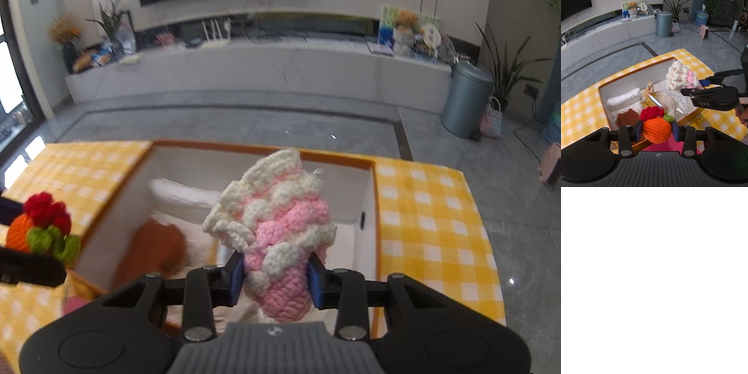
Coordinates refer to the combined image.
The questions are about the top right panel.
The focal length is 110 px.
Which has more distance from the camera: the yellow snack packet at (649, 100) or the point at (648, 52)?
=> The point at (648, 52)
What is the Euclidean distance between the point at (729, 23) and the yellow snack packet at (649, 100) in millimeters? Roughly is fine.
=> 3553 millimeters
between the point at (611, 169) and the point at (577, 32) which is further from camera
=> The point at (577, 32)
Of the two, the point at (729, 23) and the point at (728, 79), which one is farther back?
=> The point at (729, 23)
